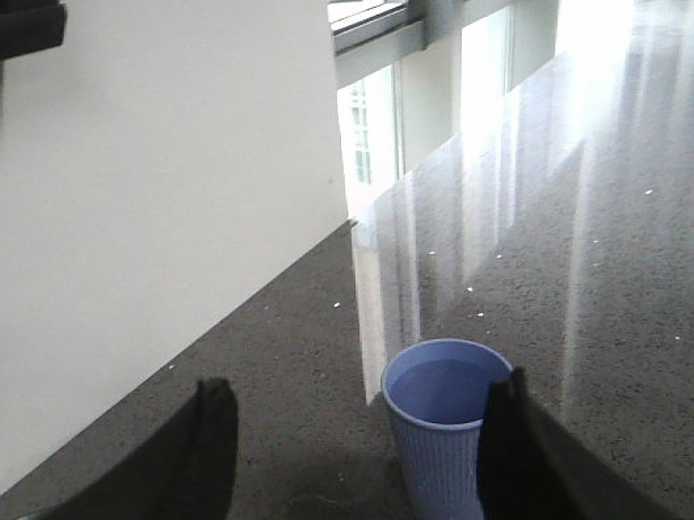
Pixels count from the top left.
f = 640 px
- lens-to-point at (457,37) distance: 59.5 inches.
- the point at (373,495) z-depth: 18.3 inches.
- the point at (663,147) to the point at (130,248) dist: 31.6 inches.
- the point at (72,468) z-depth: 20.4 inches.
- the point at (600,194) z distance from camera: 33.6 inches.
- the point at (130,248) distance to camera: 21.4 inches.
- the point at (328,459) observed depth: 19.7 inches.
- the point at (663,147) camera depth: 38.3 inches.
